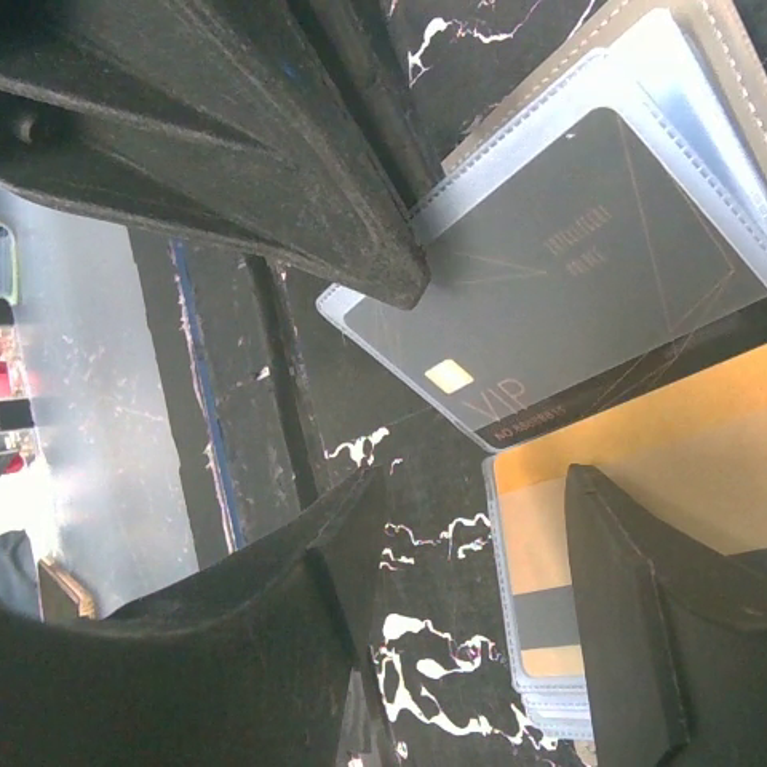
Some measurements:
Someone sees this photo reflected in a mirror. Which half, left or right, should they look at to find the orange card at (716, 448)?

left

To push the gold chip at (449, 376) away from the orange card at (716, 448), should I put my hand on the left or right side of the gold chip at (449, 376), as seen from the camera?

right

